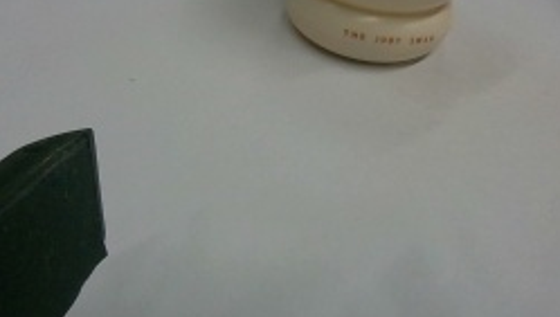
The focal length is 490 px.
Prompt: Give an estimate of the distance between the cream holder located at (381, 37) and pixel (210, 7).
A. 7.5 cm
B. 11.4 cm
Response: B.

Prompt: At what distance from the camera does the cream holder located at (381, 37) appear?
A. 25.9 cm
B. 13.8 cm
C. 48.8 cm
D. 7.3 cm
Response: A.

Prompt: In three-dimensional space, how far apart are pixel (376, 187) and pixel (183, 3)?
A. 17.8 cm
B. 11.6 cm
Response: A.

